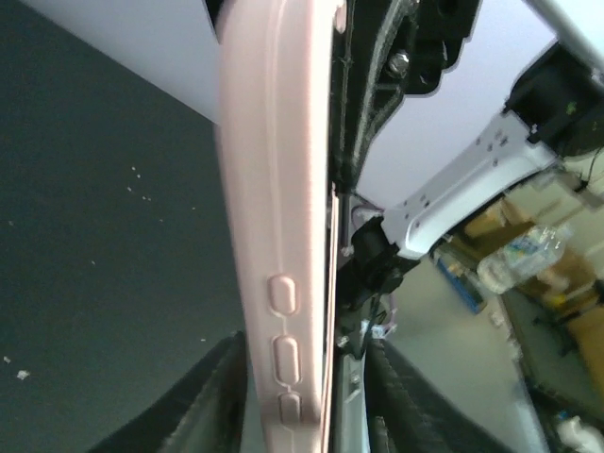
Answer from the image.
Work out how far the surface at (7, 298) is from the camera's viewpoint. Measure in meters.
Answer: 0.323
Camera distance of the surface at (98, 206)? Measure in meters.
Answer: 0.435
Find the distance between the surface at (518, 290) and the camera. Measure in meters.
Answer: 3.077
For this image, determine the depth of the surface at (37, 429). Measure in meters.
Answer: 0.283
